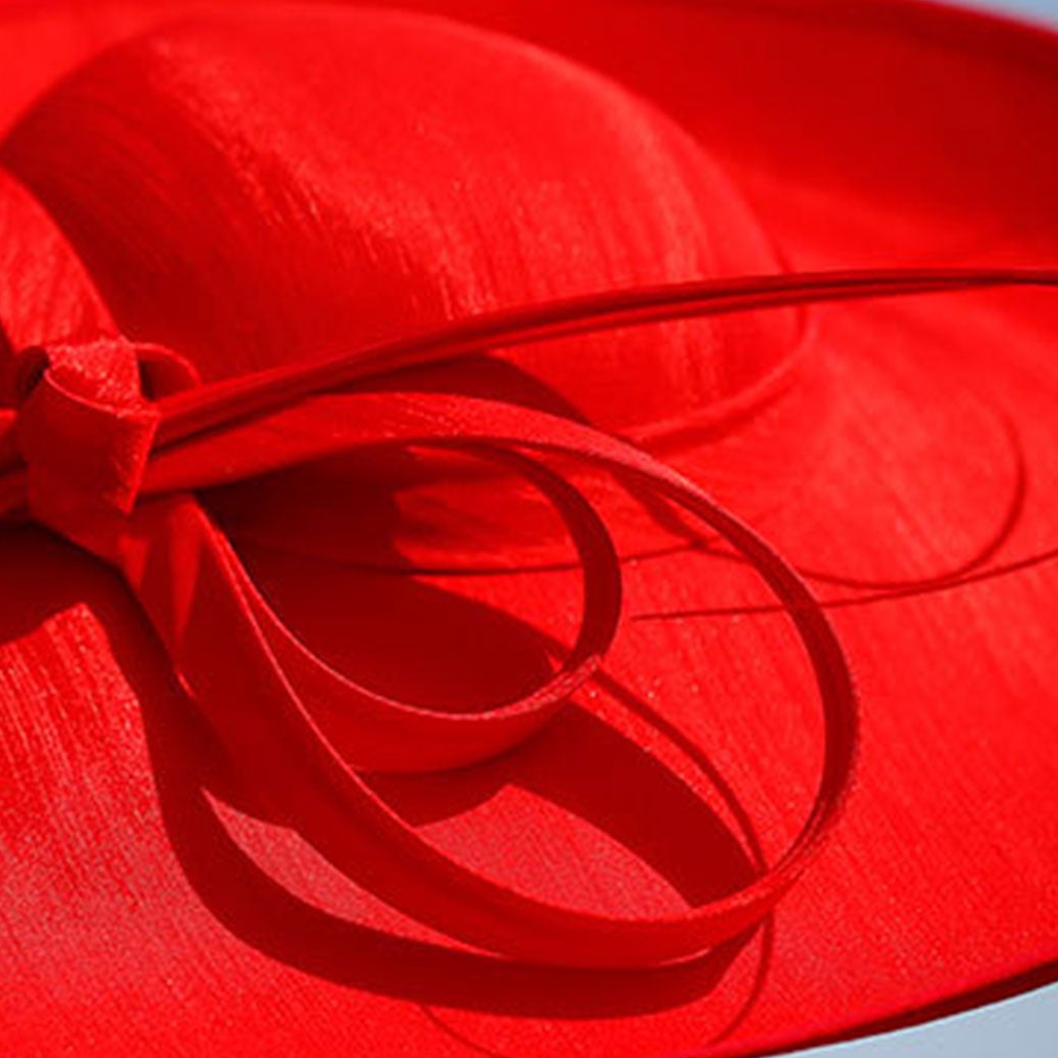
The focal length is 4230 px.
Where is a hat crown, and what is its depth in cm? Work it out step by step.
Location: (390, 201)
Endpoints: (10, 132), (781, 264)
Apparent span = sqrt((781 - 10)^2 + (264 - 132)^2) = 782 px
Real span: about 17.2 cm
Distance from the camera = focal length * real span / apparent span = 4230 * 17.2 / 782 = 93.0 cm
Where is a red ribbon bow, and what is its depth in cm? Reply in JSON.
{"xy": [116, 489], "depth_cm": 87.8}
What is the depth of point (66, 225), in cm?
94.1
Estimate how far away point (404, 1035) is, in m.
0.84
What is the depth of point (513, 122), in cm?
93.7
